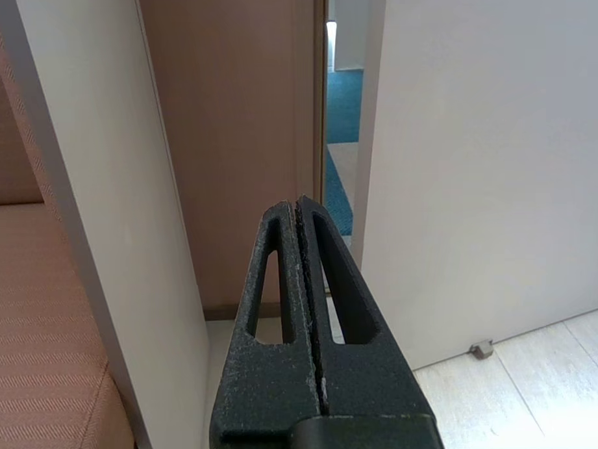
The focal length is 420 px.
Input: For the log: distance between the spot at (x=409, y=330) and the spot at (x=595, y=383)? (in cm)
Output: 41.2 cm.
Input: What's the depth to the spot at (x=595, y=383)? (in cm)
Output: 92.2 cm.
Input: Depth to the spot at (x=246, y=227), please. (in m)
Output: 0.952 m.
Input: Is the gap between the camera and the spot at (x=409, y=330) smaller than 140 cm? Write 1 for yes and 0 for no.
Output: 1
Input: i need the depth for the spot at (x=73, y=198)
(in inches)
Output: 15.3 in.
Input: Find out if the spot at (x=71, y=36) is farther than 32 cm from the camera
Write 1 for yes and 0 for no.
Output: 1
